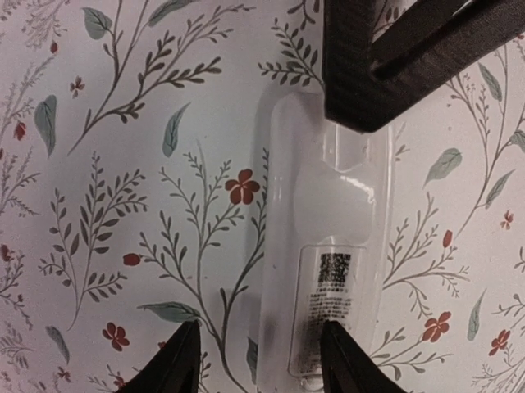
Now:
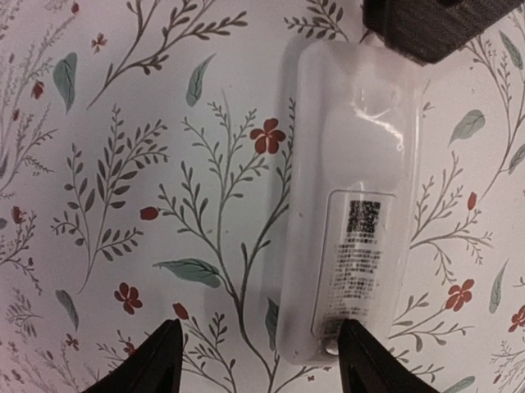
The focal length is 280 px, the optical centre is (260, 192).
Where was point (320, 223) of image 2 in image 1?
[292, 276]
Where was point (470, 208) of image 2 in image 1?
[445, 245]
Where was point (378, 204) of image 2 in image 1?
[349, 256]
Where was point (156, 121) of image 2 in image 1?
[134, 171]
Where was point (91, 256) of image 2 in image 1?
[78, 297]
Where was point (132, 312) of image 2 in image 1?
[120, 349]
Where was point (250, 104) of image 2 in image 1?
[225, 155]
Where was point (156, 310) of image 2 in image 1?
[142, 348]
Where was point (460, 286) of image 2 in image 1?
[437, 318]
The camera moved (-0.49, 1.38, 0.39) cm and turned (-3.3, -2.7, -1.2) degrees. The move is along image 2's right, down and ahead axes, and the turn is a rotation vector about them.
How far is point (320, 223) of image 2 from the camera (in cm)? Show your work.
Match in image 1: (292, 276)
Lens distortion: small
With the camera's turn undone = (292, 276) rotated by (3.3, 2.7, 1.2) degrees = (303, 260)
Shift in y = 260 − 223 = 37 px
Pixels from centre = 260 − 192 = 68 px
Depth = (focal length × move down − pixels from centre × move ahead) ÷ shift = (280 × 1.38 − 68 × 0.39) ÷ 37 = (386.4 − 26.52) ÷ 37 = 359.88 ÷ 37 = 9.7 cm
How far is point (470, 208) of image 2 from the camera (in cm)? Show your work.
Match in image 1: (445, 245)
Lens distortion: too large to triangulate
Estimated depth ≈ 10.6 cm
